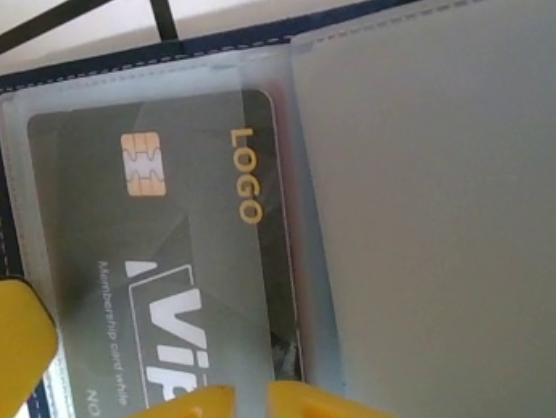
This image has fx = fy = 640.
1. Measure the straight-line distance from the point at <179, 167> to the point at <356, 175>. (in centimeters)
3.1cm.
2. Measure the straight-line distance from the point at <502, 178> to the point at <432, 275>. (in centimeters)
1.6cm.
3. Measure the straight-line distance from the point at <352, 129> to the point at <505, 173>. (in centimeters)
2.0cm.
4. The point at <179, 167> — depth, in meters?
0.104m.
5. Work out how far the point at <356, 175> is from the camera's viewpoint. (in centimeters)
8.8cm.
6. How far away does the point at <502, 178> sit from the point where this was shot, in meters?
0.082m.
